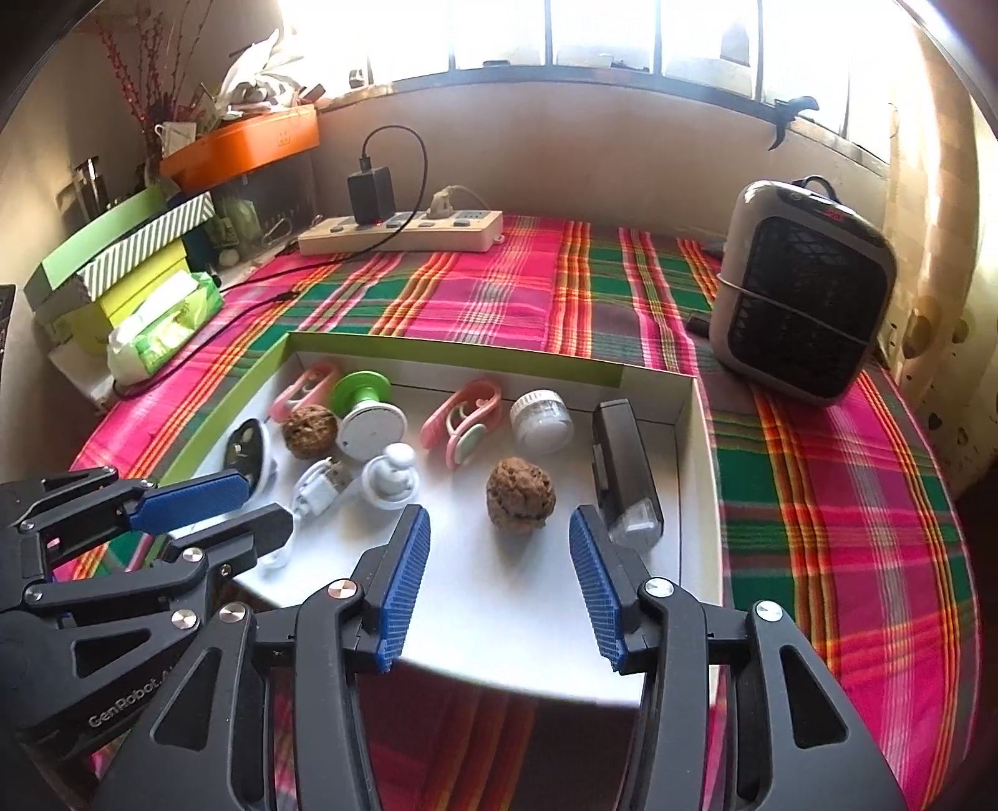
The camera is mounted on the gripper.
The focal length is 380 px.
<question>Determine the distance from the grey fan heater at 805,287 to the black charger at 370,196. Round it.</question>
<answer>43 cm</answer>
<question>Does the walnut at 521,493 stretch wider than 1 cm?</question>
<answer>yes</answer>
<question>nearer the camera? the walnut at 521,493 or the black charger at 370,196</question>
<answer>the walnut</answer>
